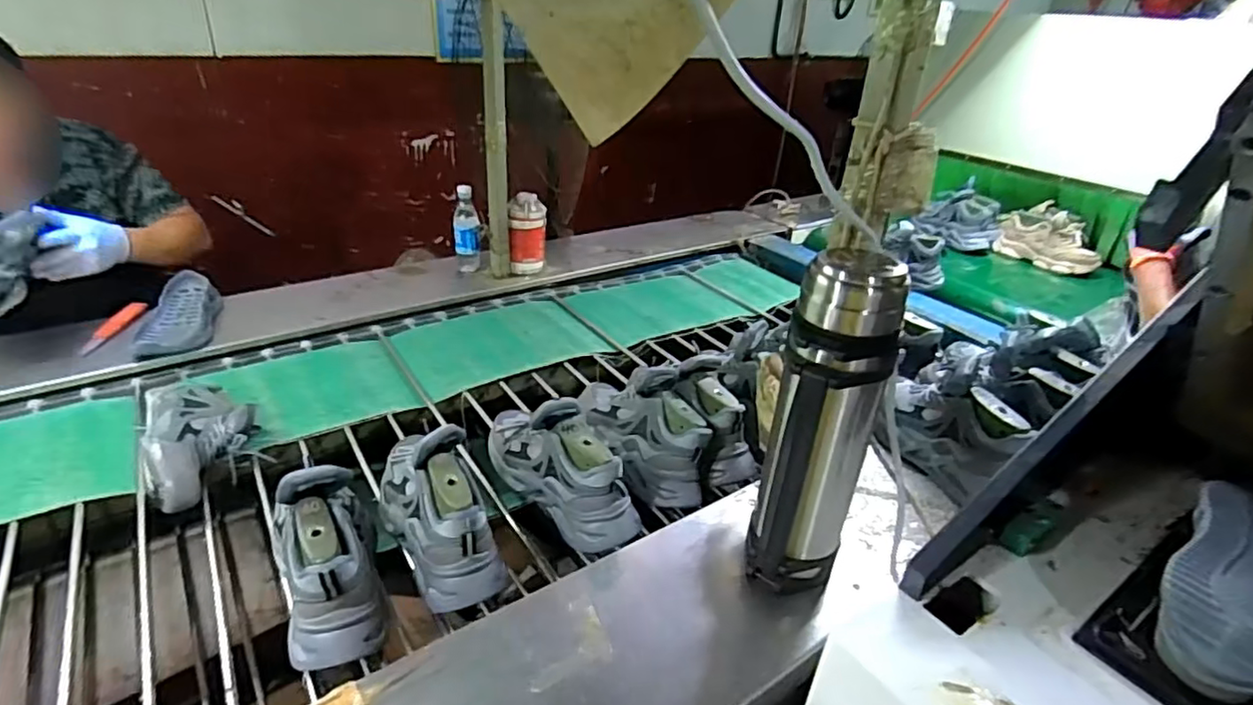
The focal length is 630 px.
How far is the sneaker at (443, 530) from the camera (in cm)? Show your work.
Edge pixels: (410, 436), (464, 609)
True span parallel to the image plane ≈ 22.9 cm
Apparent span = √((464 − 410)² + (609 − 436)²) = 181 px
Distance from the camera = focal length × true span / apparent span = 630 × 22.9 / 181 = 79.7 cm
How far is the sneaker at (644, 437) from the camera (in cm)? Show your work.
Edge pixels: (628, 380), (699, 506)
True span parallel to the image plane ≈ 22.5 cm
Apparent span = √((699 − 628)² + (506 − 380)²) = 145 px
Distance from the camera = focal length × true span / apparent span = 630 × 22.5 / 145 = 97.8 cm
